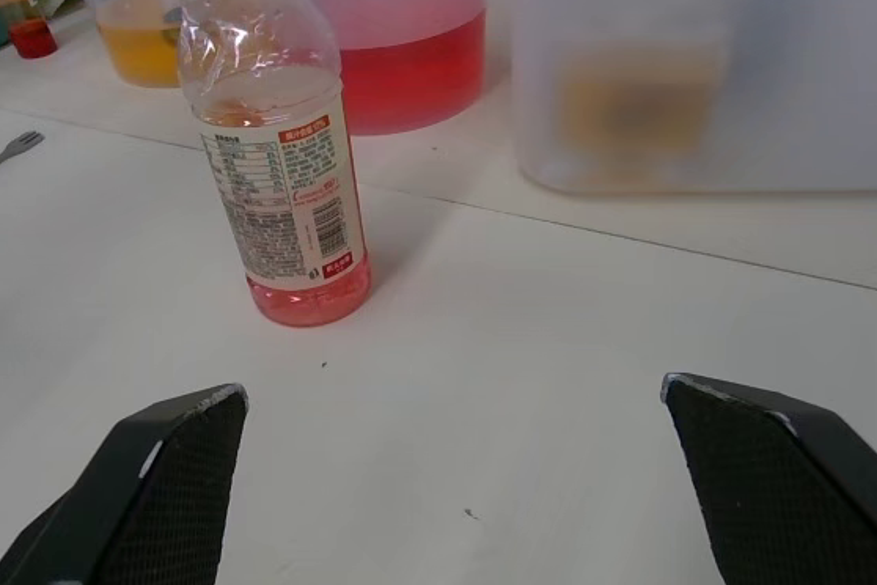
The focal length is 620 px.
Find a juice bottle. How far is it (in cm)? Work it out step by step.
Position in the image: (283, 172)
Edge pixels: (208, 160), (350, 140)
Size in pixels = √((350 − 208)² + (160 − 140)²) = 143 px
Actual size ≈ 5.9 cm
Distance = focal length × actual size ÷ size in pixels = 620 × 5.9 ÷ 143 = 25.6 cm
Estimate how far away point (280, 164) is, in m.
0.244
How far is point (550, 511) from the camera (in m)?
0.219
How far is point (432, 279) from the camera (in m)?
0.320
